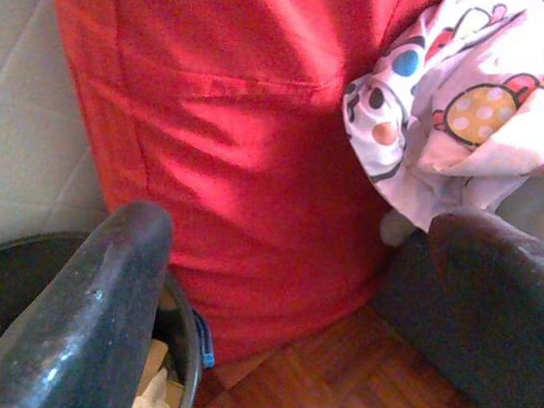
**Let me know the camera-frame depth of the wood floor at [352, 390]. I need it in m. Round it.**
0.62

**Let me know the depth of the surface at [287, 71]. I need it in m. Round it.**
0.32

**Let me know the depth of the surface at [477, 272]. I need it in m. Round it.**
0.08

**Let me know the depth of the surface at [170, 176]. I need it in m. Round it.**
0.35

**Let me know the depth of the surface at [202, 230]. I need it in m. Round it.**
0.41

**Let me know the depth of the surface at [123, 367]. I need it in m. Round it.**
0.07

